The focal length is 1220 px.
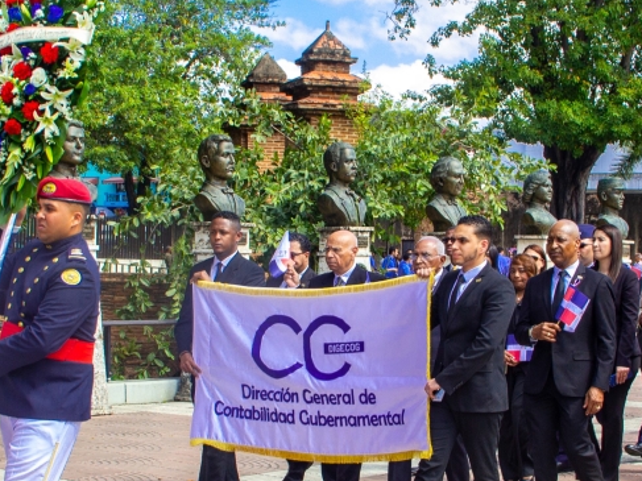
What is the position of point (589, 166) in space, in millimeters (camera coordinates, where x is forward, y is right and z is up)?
(31991, 7006, 1919)

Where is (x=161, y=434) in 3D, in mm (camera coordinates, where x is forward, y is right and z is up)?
(12342, -1626, -1974)

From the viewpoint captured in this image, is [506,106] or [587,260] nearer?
[587,260]

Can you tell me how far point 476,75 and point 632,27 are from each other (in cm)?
379

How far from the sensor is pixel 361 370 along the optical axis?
7692 mm

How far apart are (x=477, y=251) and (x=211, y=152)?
710 centimetres

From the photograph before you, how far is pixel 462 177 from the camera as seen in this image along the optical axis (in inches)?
561

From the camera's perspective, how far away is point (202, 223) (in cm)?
1475

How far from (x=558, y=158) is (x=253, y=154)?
1516cm

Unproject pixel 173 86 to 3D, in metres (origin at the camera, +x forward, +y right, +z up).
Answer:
(33.36, -4.03, 4.20)

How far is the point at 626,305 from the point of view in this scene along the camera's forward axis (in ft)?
29.2

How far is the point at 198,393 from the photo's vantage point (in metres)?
8.28

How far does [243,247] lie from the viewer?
15.4m

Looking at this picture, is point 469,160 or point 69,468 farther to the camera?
point 469,160

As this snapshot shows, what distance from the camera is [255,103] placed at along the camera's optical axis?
64.0ft

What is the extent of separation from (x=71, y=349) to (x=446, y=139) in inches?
594

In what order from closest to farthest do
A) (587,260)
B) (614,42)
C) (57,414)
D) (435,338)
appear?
(57,414) < (435,338) < (587,260) < (614,42)

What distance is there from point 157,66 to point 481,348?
95.2ft

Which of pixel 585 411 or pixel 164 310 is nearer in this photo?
pixel 585 411

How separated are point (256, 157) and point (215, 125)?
4.95 m

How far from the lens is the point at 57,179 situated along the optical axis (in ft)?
18.6

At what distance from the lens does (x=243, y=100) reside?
64.7ft

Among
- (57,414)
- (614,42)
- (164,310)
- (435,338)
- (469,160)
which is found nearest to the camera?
(57,414)
